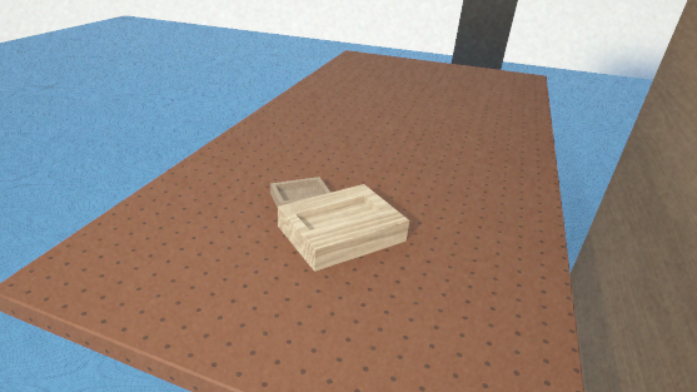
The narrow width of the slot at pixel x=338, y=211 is 1.5 inches.
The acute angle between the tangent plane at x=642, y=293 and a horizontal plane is 90°.
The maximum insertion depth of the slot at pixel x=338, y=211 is 0.4 inches.
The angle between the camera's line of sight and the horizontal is 31°.
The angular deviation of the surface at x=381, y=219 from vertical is 90°.
